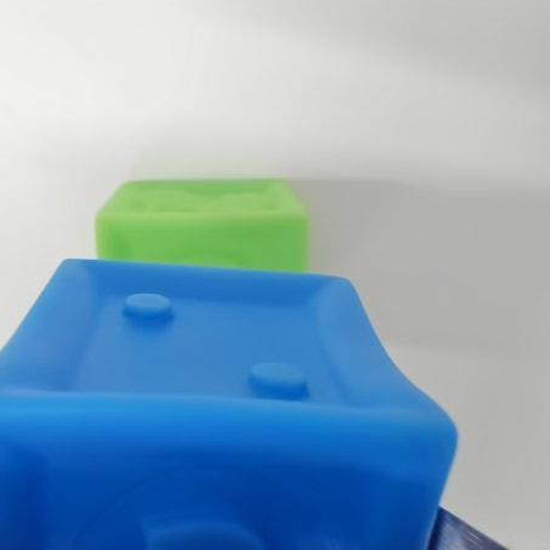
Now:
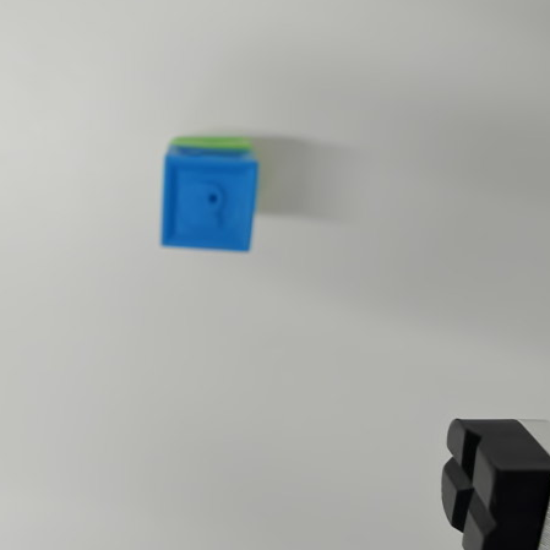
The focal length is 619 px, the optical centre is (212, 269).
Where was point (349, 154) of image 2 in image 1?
[515, 213]
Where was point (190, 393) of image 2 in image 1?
out of view
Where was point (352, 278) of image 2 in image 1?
[503, 462]
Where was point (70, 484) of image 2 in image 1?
out of view
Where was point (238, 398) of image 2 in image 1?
out of view
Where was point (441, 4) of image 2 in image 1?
out of view
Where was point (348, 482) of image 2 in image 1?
out of view
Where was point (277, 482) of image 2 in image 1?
out of view
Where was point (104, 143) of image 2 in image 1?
out of view
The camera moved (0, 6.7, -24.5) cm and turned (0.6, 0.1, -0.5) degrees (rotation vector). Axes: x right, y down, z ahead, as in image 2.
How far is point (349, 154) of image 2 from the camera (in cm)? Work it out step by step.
In image 1: (515, 213)
Lens distortion: small
Corrected for the turn = (515, 213) rotated by (-0.6, -0.1, 0.5) degrees = (514, 222)
Shift in x = 514 - 349 = 165 px
Pixels from centre = 514 - 212 = 302 px
Depth = (focal length · move right - pixels from centre · move ahead) / shift = (619 · 0 - 302 · (-24.5)) / 165 = (0 - (-7399)) / 165 = 7399 / 165 = 44.8 cm
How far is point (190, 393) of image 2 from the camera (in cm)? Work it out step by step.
In image 1: out of view, so can't triangulate
Estimated depth ≈ 50.4 cm
